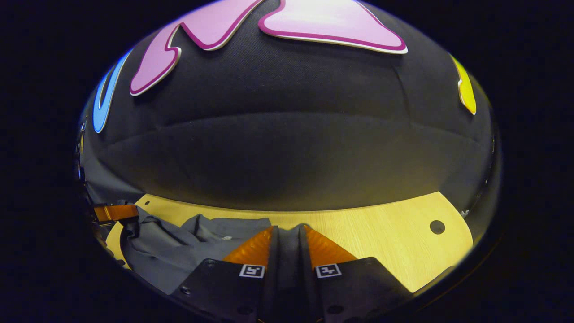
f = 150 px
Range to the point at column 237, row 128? 14.7 cm
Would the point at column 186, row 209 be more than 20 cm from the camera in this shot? Yes
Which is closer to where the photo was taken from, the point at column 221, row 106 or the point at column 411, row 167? The point at column 221, row 106
